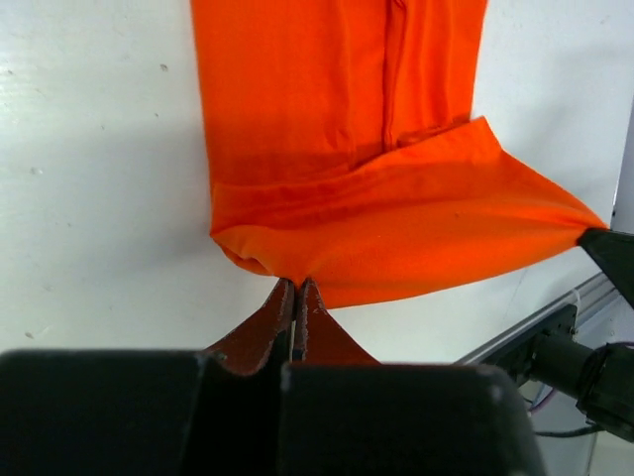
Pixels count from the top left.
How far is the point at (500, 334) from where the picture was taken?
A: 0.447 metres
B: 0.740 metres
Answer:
A: 0.447 metres
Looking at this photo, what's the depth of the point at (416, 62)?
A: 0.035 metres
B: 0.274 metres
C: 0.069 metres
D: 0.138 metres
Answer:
B: 0.274 metres
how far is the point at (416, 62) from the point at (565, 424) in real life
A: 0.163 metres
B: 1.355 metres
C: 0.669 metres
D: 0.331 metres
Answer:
C: 0.669 metres
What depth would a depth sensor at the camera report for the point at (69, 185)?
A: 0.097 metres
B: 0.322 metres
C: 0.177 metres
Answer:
C: 0.177 metres
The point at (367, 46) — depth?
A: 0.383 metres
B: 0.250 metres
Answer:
B: 0.250 metres
